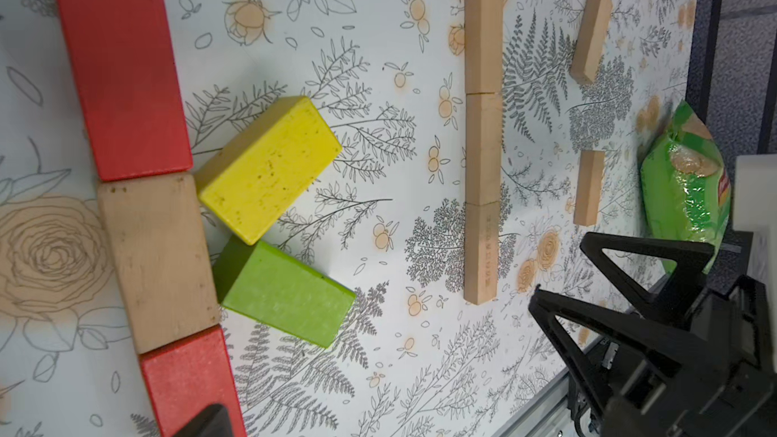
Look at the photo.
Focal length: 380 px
<question>What would a ruler say the plain tan rectangular wooden block at pixel [150, 212] is, lengthwise?</question>
<answer>roughly 5.8 cm</answer>
<question>Is the green block at pixel [267, 285] nearer the camera than the plain tan rectangular wooden block at pixel [150, 212], or is it the reverse?</question>
<answer>the plain tan rectangular wooden block</answer>
